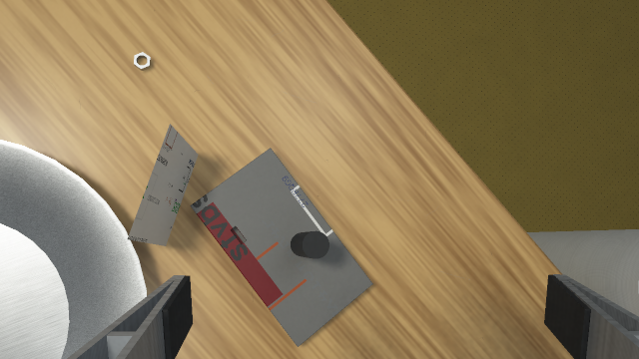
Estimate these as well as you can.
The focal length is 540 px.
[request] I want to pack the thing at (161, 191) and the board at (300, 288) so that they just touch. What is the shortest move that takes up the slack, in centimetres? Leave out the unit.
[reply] 0.6
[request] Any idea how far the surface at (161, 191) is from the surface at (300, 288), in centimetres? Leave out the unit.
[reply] 10.5
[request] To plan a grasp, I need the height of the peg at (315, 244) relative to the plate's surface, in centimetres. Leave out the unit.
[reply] 4.5
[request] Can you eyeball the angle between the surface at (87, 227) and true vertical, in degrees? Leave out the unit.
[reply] 71
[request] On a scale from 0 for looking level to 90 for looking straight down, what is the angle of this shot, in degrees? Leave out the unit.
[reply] 77
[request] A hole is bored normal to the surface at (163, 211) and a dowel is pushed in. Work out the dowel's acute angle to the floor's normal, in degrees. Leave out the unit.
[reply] 80
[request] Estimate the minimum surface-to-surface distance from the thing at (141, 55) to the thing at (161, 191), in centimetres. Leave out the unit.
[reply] 5.4
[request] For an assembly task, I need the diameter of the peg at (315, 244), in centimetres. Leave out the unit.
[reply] 1.5
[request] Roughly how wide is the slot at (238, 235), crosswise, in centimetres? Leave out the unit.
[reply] 0.4
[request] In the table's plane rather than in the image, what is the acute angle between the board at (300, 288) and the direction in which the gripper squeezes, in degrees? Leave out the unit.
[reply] 52
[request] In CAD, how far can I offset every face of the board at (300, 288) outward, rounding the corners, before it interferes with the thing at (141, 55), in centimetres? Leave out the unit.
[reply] 8.7
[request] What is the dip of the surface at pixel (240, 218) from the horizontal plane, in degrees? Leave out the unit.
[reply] 0
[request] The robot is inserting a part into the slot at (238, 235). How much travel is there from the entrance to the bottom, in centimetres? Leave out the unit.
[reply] 0.7
